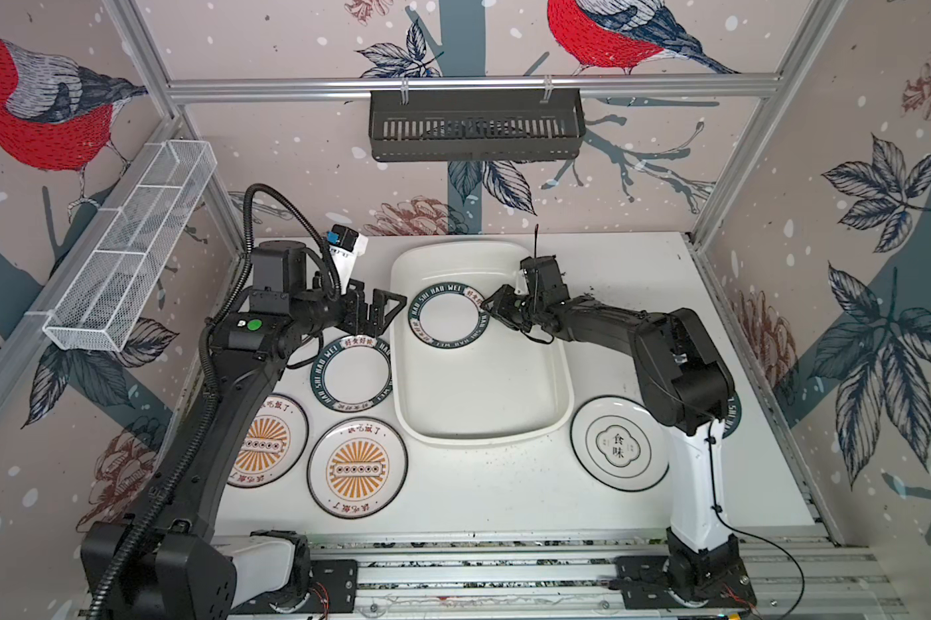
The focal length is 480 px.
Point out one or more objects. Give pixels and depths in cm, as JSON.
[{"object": "white wire mesh basket", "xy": [102, 304], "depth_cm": 71.8}]
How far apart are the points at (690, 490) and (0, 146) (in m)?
0.999
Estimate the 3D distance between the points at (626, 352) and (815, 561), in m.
0.542
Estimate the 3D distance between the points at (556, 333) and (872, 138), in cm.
56.2
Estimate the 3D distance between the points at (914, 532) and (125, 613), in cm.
99.0
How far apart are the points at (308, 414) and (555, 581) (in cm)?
51.9
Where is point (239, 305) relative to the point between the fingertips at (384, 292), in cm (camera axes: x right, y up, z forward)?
-15.4, -1.1, -18.1
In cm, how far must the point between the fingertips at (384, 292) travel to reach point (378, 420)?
28.8
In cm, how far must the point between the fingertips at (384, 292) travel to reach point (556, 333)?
29.8
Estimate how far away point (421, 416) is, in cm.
92.6
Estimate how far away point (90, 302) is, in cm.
71.5
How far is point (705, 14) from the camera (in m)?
0.869
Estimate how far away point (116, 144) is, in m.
0.834
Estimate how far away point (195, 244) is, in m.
1.102
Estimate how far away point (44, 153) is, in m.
0.699
